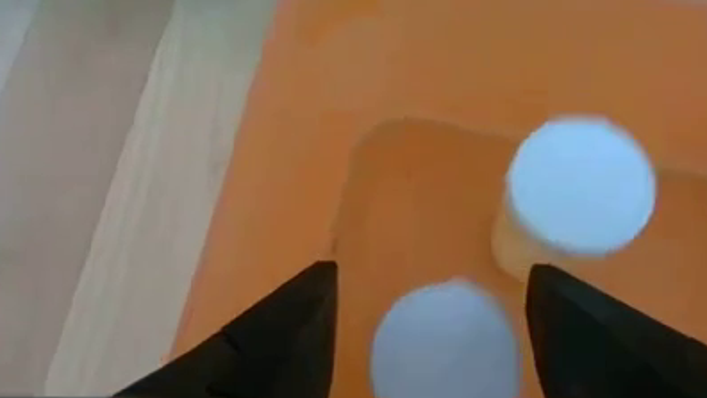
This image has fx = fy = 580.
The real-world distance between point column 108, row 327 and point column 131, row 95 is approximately 0.075 m.
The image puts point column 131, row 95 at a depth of 0.193 m.
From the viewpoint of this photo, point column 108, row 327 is 0.174 m away.
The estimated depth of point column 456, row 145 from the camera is 0.176 m.
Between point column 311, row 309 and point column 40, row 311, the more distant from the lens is point column 40, row 311.
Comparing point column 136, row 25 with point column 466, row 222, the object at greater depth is point column 136, row 25.
